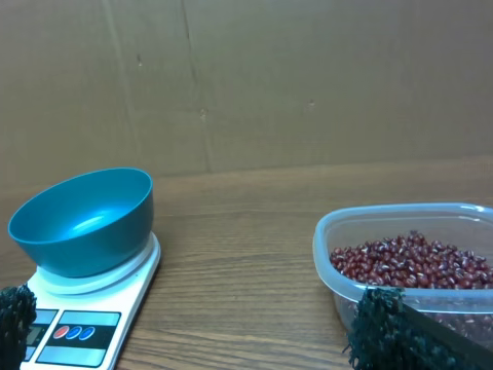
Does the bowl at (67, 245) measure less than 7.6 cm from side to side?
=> No
